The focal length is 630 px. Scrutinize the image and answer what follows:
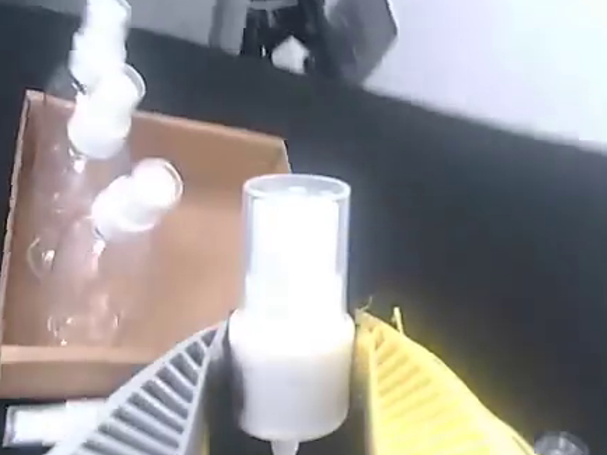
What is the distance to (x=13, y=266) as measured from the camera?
344 mm

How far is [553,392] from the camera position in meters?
0.472

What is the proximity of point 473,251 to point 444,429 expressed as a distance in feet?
1.460

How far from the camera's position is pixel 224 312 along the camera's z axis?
399 millimetres

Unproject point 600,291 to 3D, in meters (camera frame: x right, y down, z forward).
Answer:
(0.266, 0.058, 0.565)

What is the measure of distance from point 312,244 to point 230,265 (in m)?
0.315

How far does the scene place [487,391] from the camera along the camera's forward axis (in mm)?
445

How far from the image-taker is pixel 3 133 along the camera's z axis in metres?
0.410

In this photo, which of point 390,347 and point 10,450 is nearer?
point 390,347

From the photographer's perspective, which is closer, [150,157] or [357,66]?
[150,157]

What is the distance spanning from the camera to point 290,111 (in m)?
0.524

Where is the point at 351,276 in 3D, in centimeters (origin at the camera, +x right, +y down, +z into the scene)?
(3.5, 3.5, 45.2)

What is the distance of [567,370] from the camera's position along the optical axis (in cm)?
49.1

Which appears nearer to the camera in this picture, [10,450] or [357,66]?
[10,450]

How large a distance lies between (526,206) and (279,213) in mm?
525

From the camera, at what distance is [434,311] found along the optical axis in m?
0.466

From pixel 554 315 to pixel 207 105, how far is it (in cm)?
32.7

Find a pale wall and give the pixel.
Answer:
(557, 20)
